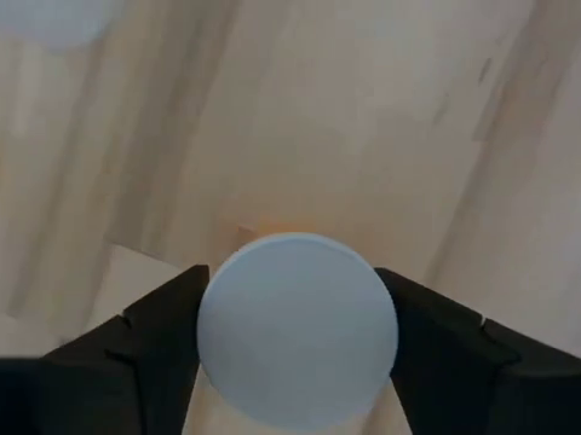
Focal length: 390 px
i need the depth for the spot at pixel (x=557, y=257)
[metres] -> around 0.171 m
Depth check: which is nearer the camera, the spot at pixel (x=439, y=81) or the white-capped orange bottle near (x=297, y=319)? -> the white-capped orange bottle near (x=297, y=319)
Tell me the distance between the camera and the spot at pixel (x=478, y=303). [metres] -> around 0.172 m
